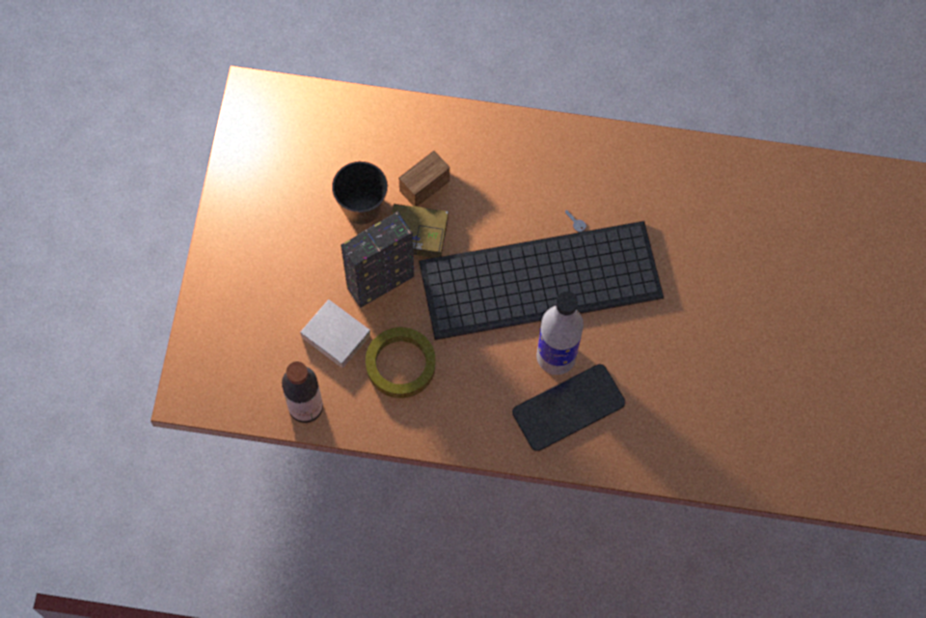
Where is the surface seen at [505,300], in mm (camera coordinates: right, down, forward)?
(65, -13, 2511)

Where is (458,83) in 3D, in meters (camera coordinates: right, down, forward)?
(-0.009, -0.483, 3.534)

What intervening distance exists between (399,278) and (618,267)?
33.7 centimetres

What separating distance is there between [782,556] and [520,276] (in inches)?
39.02

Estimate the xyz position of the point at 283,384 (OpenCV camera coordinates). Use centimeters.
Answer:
(-25.7, 10.8, 235.0)

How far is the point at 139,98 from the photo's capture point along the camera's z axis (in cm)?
351.2

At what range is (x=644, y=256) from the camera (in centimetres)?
254.0

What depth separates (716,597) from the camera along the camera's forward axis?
3148 mm

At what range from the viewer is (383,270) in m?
2.443

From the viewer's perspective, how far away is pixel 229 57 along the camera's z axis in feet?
11.646

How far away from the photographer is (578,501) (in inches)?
126.43

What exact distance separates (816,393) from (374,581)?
104.6cm

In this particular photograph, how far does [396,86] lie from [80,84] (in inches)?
26.62

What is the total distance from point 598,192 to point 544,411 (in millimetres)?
375

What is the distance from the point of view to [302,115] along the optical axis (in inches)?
103.86

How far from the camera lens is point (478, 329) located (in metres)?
2.499

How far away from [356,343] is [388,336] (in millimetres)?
49

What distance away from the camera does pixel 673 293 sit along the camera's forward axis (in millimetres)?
2537
